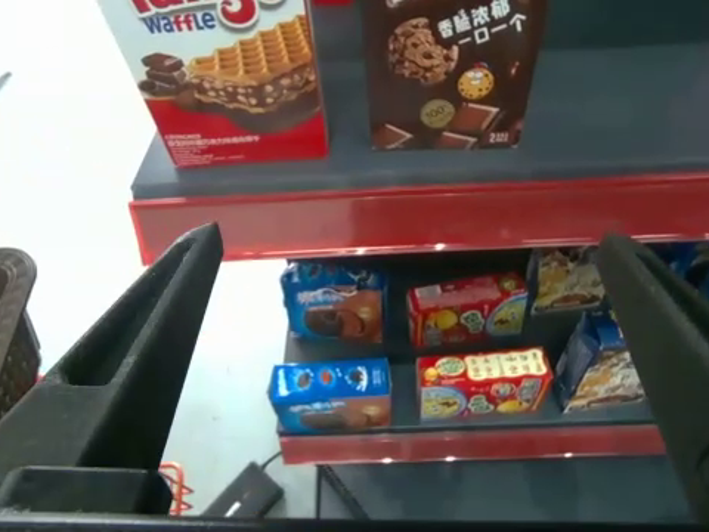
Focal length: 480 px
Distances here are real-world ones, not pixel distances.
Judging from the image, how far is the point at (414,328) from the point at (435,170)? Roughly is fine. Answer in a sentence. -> A string stretched from the point at (414,328) to the point at (435,170) would measure 0.39 m.
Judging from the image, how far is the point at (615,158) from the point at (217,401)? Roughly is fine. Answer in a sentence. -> A string stretched from the point at (615,158) to the point at (217,401) would measure 1.10 m.
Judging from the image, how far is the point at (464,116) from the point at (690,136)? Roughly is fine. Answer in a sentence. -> A string stretched from the point at (464,116) to the point at (690,136) would measure 0.15 m.
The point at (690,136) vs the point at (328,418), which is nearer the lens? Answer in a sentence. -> Checking the point at (690,136) against the point at (328,418), the one with less depth is the point at (690,136).
